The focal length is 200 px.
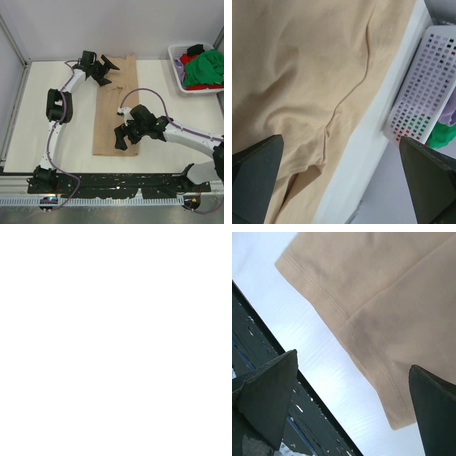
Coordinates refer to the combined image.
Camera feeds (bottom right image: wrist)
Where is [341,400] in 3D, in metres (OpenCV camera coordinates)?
(-0.003, 0.071, 0.252)

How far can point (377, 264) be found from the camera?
0.191 m

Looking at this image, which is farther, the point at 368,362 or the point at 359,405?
the point at 359,405

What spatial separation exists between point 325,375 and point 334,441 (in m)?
0.097

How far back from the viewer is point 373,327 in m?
0.206

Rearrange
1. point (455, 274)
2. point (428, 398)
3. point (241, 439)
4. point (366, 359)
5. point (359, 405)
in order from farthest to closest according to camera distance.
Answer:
point (359, 405)
point (366, 359)
point (455, 274)
point (428, 398)
point (241, 439)

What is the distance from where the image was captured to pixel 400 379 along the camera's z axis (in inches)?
8.14

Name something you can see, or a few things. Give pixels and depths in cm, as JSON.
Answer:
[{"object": "stitched hem", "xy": [368, 348], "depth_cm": 21.5}]

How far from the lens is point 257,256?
0.844ft

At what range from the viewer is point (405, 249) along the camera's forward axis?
0.176 meters

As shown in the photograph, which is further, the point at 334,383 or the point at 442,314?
the point at 334,383

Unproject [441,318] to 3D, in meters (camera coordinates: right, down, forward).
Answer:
(0.088, -0.023, 0.176)

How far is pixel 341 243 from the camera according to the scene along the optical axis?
20.3 cm

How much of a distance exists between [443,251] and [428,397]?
0.125 meters

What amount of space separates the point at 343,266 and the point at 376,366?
0.363ft

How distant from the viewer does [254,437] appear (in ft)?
0.299

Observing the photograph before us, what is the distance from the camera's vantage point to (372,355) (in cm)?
21.5

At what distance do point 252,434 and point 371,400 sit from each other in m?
0.162
